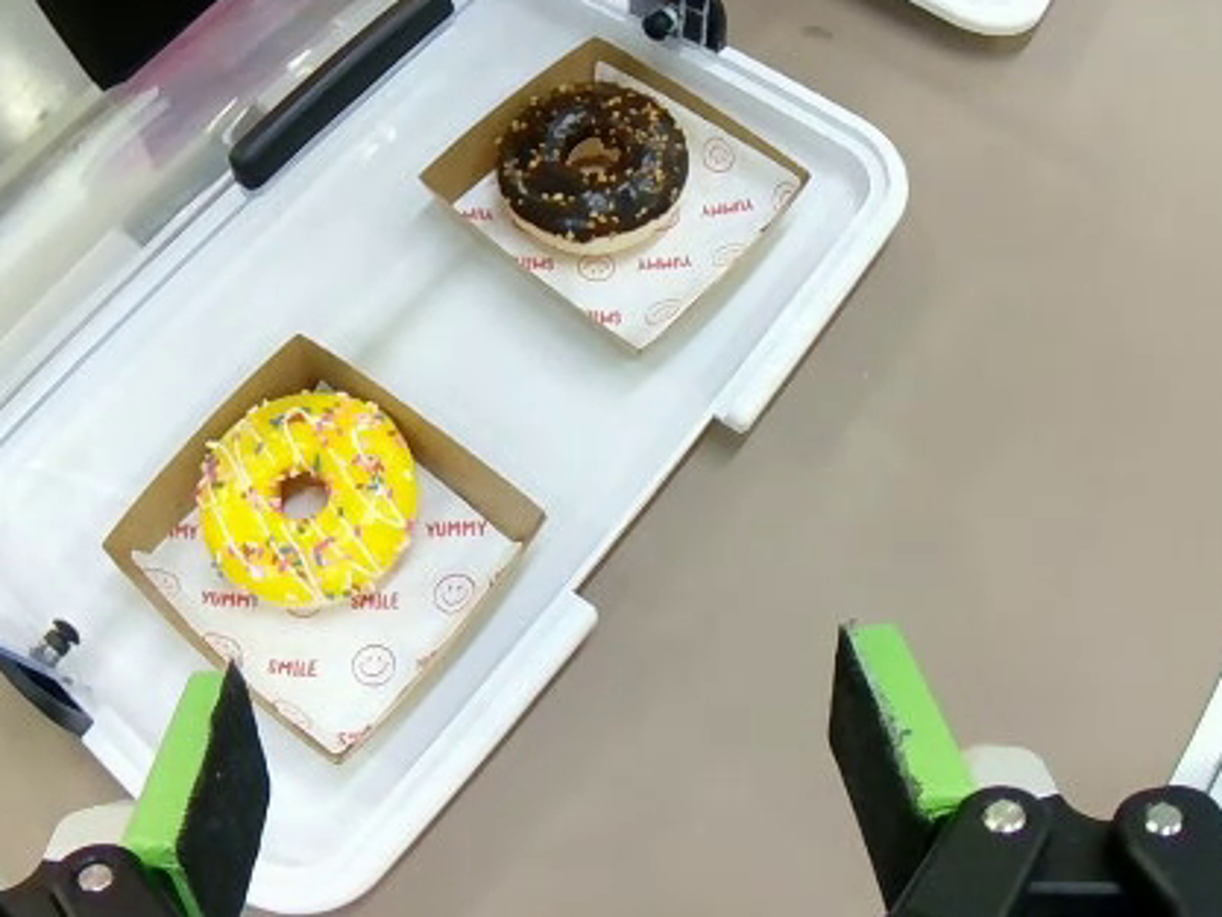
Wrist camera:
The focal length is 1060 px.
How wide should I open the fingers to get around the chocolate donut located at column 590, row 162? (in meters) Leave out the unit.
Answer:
0.090
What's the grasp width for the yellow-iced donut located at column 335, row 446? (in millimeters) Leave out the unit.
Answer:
90
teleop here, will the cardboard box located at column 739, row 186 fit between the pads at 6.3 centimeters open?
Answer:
nope
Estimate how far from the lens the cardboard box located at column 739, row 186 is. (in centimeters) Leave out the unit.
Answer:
51.7
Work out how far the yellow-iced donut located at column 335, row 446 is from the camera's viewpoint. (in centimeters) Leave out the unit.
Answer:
43.4
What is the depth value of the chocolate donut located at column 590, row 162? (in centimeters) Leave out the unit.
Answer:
50.5
